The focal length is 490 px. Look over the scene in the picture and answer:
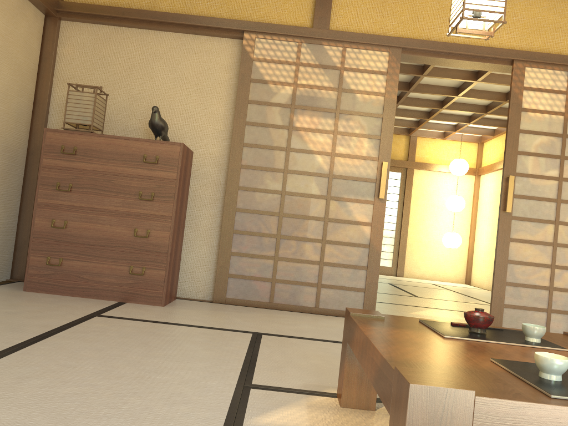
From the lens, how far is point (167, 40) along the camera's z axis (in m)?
4.20

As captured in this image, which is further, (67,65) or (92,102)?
(67,65)

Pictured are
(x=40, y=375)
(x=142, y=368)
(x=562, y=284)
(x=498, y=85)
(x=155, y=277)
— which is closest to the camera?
(x=40, y=375)

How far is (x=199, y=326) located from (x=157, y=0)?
9.36 feet

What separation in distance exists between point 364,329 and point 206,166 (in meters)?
2.85

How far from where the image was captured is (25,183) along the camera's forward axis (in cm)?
410

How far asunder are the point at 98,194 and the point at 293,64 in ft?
6.14

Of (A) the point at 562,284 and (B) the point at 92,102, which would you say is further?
(A) the point at 562,284

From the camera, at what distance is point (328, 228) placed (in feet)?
13.2

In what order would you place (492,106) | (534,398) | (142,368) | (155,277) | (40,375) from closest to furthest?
(534,398) < (40,375) < (142,368) < (155,277) < (492,106)

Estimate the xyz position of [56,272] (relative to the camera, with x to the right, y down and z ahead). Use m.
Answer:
(-1.63, 0.42, 3.54)

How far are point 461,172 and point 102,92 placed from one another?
722cm

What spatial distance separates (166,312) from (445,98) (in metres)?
6.15

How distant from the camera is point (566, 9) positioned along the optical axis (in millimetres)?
4212

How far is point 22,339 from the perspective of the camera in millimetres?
2260

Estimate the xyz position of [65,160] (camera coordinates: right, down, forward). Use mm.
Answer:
(-1588, -380, 3570)

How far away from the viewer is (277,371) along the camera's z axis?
220 centimetres

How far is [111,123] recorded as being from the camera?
4.17 metres

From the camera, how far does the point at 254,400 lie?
1.79 meters

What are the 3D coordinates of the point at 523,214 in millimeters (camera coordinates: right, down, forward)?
(1969, 16, 4037)

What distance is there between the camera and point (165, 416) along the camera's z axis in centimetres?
155

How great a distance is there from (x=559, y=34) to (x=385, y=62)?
1.54 m

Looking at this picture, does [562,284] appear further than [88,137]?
Yes
